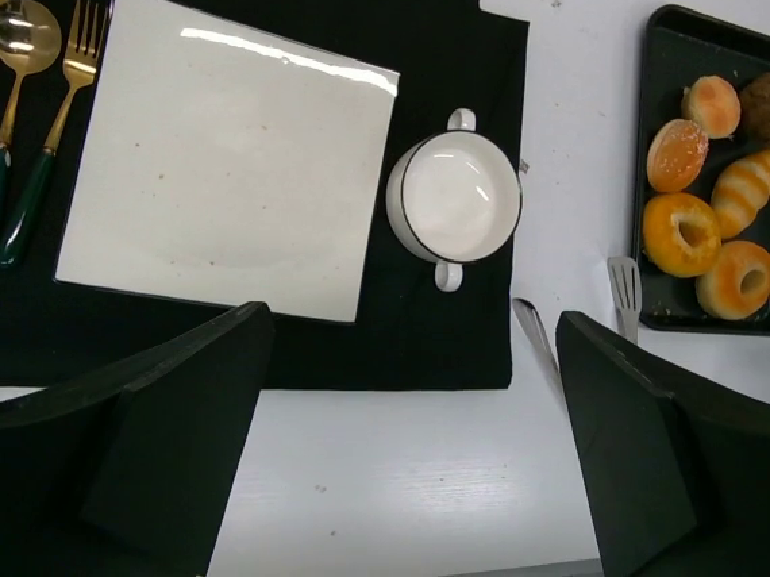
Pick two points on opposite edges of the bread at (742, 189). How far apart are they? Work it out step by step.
Physical size ≈ 5.6 cm
Opposite edges: (722, 174), (764, 206)
Apparent size = √((764 - 722)² + (206 - 174)²) = 53 px
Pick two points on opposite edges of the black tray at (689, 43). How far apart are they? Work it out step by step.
Physical size ≈ 34.1 cm
Opposite edges: (711, 331), (728, 23)
Apparent size = √((728 - 711)² + (331 - 23)²) = 308 px
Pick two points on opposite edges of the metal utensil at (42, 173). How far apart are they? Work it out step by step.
Physical size ≈ 19.1 cm
Opposite edges: (13, 266), (96, 4)
Apparent size = √((96 - 13)² + (266 - 4)²) = 275 px
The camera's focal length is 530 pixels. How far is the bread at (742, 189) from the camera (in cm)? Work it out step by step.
Depth = focal length · physical size / apparent size = 530 · 5.6 / 53 = 56.0 cm
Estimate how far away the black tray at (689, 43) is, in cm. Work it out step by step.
Depth = focal length · physical size / apparent size = 530 · 34.1 / 308 = 58.7 cm
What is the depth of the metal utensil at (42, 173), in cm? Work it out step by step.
Depth = focal length · physical size / apparent size = 530 · 19.1 / 275 = 36.8 cm
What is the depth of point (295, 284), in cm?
41.5
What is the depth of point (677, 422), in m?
0.082
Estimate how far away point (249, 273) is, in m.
0.404
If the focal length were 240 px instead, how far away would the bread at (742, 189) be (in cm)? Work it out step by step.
Depth = focal length · physical size / apparent size = 240 · 5.6 / 53 = 25.4 cm
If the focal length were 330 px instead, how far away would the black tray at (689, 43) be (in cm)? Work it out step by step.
Depth = focal length · physical size / apparent size = 330 · 34.1 / 308 = 36.5 cm
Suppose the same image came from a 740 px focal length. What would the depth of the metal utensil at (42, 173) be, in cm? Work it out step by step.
Depth = focal length · physical size / apparent size = 740 · 19.1 / 275 = 51.4 cm
